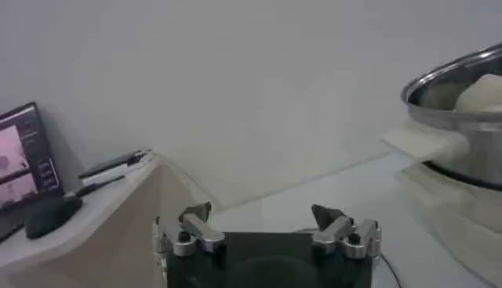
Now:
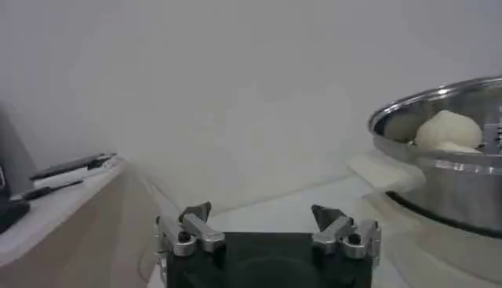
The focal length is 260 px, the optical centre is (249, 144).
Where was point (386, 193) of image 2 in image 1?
[426, 165]
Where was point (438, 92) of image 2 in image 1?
[480, 56]
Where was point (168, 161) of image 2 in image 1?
[200, 153]
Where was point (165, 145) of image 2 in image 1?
[196, 137]
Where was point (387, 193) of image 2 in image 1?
[428, 165]
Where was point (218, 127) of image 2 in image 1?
[246, 116]
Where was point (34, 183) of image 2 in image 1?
[83, 181]
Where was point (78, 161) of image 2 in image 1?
[119, 158]
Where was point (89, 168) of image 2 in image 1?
[128, 164]
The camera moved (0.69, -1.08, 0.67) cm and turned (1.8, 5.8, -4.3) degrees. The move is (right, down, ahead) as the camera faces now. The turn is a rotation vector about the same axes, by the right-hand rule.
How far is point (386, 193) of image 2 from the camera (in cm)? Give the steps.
In image 1: (426, 165)
Lens distortion: small
With the camera's turn undone = (426, 165) rotated by (-1.8, -5.8, 4.3) degrees = (388, 183)
Parallax in y = 183 - 193 = -10 px
Pixels from centre = 183 - 144 = 39 px
Depth = (focal length * move down - pixels from centre * move ahead) / parallax = (260 * (-1.08) - 39 * 0.67) / (-10) = (-280.8 - 26.13) / (-10) = -306.93 / (-10) = 30.7 cm
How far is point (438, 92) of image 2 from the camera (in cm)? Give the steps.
In image 1: (480, 56)
Lens distortion: small
With the camera's turn undone = (480, 56) rotated by (-1.8, -5.8, 4.3) degrees = (440, 87)
Parallax in y = 87 - 92 = -5 px, too small to triangulate
Estimated depth ~ 39.6 cm
